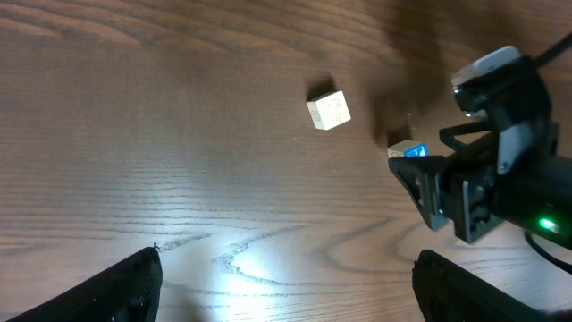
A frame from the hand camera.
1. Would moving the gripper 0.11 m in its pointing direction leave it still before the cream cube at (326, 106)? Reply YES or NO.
YES
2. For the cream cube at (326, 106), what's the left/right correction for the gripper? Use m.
0.037 m right
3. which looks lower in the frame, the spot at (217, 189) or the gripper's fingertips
the gripper's fingertips
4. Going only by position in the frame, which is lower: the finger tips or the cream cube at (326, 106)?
the finger tips
